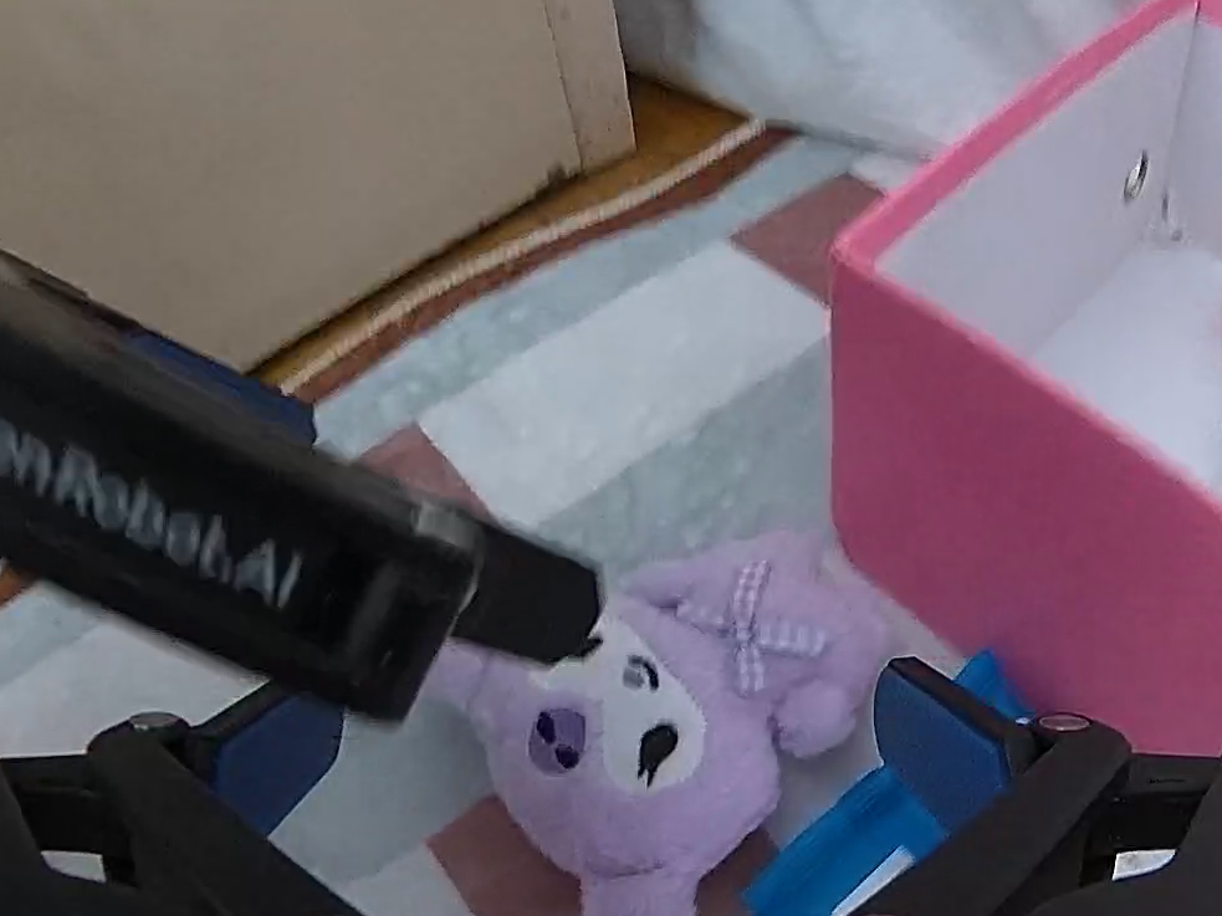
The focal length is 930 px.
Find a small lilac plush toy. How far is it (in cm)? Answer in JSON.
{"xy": [634, 755], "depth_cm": 19.1}
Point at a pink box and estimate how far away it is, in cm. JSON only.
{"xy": [1104, 474], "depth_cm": 14.3}
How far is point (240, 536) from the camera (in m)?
0.078
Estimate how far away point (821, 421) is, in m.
0.286
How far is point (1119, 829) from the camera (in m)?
0.076
